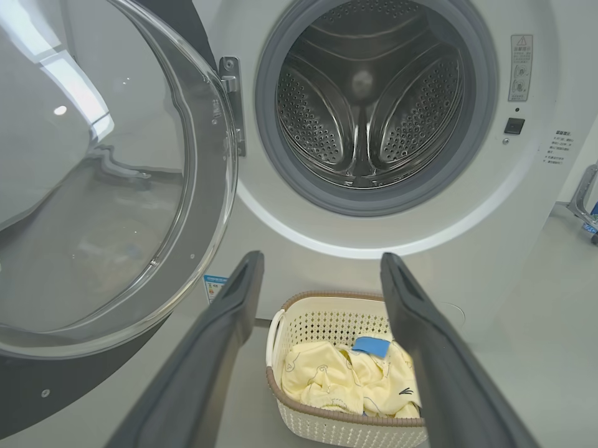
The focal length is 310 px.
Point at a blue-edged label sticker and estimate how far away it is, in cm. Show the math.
Location: (372, 346)
Endpoints: (355, 341), (387, 350)
Apparent size = √((387 - 355)² + (350 - 341)²) = 33 px
Physical size ≈ 6.0 cm
Depth = focal length · physical size / apparent size = 310 · 6.0 / 33 = 56.4 cm
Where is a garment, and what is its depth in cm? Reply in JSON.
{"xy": [347, 381], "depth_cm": 51.0}
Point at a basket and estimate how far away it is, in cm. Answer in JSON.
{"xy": [322, 316], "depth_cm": 58.3}
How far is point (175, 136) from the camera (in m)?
0.319
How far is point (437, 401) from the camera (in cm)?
6.3
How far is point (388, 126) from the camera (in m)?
0.746
